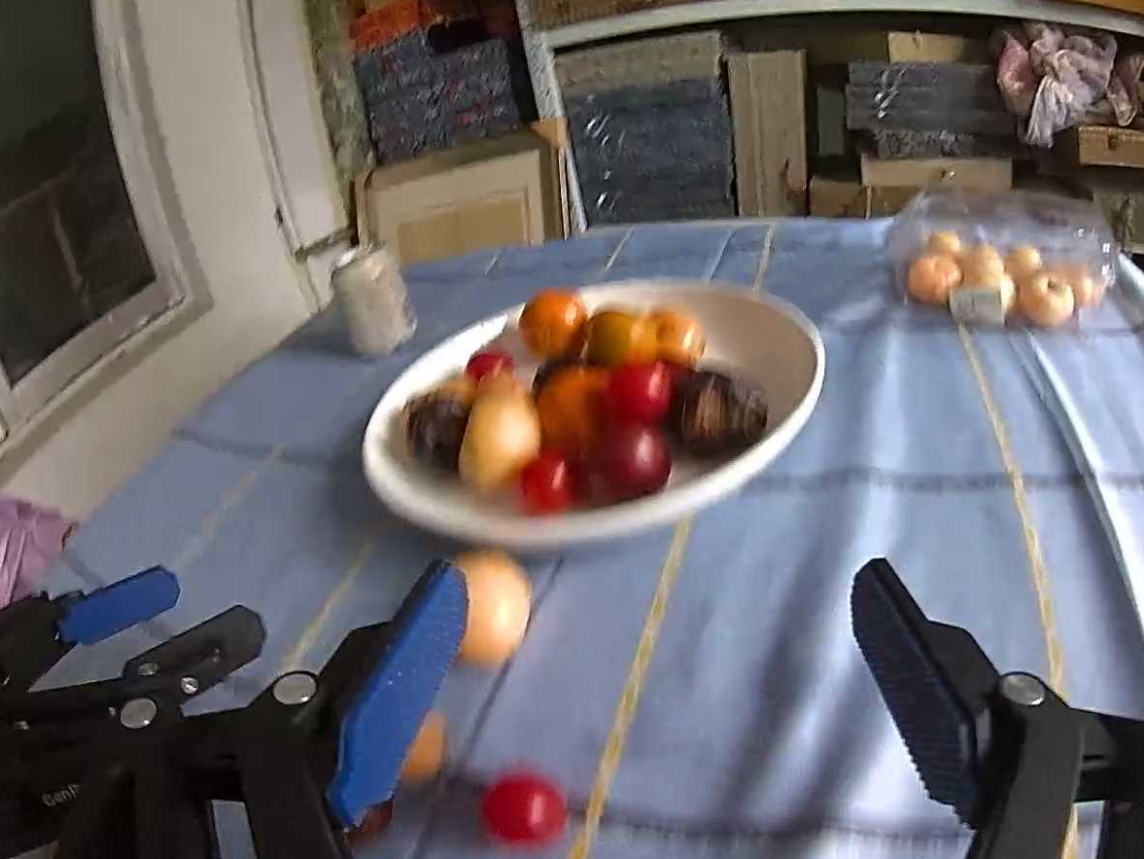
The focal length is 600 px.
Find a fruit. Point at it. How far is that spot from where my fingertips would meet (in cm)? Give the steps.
Where the fingertips would meet: at (662, 579), depth ≈ 12.9 cm
Fruit: at (556, 315), depth ≈ 38.0 cm
Forward = object depth - fingertip depth = 38.0 - 12.9 = 25.1 cm
Right of the fingertips ≈ -6.7 cm
Down from the fingertips ≈ -10.0 cm
Straight-line distance = √(forward² + right² + down²) = √(25.1² + (-6.7)² + (-10.0)²) = 27.8 cm
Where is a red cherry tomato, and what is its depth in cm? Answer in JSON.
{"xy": [523, 807], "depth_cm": 14.4}
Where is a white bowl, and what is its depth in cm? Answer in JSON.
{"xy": [755, 338], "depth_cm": 36.0}
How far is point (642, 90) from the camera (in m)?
1.237
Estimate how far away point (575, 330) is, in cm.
38.4
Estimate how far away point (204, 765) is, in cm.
5.4
